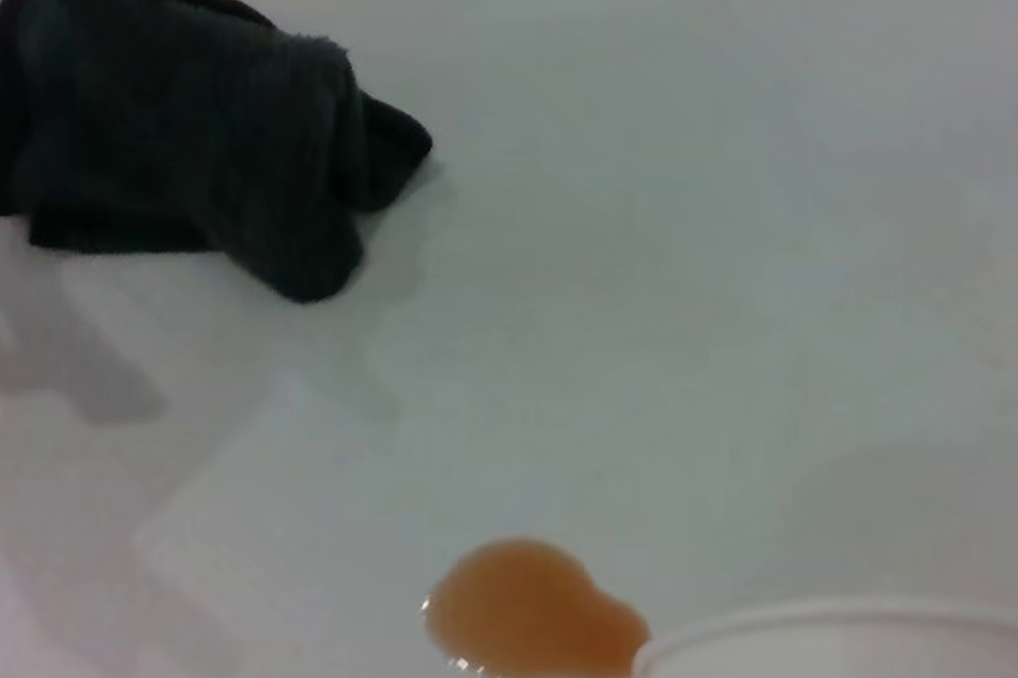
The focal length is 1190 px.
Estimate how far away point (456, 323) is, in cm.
29.3
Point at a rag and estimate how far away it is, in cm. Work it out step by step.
Location: (173, 144)
Endpoints: (1, 5), (355, 271)
Apparent size = sqrt((355 - 1)^2 + (271 - 5)^2) = 443 px
True size: about 11.3 cm
Depth = focal length * true size / apparent size = 1190 * 11.3 / 443 = 30.4 cm
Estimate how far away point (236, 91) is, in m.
0.28
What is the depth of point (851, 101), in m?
0.34
